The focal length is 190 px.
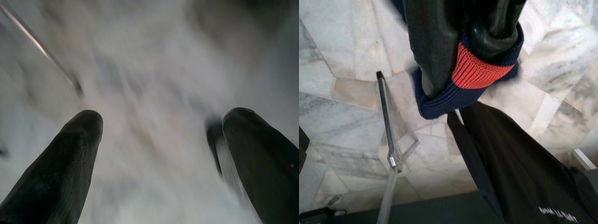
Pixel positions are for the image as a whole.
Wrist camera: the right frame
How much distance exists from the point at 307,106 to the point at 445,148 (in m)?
0.72

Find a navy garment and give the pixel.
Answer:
[472, 70]

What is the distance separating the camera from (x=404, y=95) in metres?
0.87

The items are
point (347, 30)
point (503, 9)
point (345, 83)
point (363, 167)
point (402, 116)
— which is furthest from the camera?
point (363, 167)

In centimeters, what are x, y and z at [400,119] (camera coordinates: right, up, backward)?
(-24.1, -2.6, -94.5)

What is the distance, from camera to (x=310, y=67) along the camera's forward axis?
75.8 cm

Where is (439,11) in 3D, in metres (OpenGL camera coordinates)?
(-0.004, 0.041, -0.075)

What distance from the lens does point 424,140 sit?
1045 mm

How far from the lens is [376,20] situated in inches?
26.99

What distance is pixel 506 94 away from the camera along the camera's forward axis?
36.38 inches

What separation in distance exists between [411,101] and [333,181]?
740 millimetres

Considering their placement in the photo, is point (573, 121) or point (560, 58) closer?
point (560, 58)

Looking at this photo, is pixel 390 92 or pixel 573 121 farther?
pixel 573 121

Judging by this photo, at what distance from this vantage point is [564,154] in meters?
1.28

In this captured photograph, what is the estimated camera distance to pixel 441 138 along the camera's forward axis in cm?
105.6

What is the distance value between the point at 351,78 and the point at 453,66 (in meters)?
0.86

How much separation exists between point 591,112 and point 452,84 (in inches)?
51.35

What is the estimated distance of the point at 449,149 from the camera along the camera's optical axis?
1114mm
